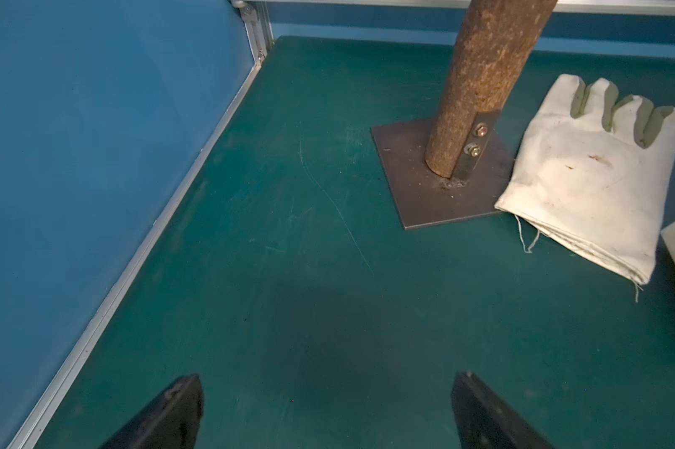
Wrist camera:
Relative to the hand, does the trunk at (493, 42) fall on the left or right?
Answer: That's right.
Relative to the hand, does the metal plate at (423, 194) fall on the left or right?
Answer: That's right.
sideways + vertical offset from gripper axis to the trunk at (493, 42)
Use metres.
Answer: Go 0.110m right and 0.102m up.
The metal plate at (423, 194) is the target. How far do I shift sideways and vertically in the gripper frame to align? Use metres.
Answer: It's 0.095m right and 0.020m down.
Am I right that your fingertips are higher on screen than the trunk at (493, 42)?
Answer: No.
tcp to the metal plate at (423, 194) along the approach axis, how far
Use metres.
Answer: About 0.202m along the axis.
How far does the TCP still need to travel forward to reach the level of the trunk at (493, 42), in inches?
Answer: 6.1in more.
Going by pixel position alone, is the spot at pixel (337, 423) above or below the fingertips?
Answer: The spot at pixel (337, 423) appears below the fingertips in the camera image.
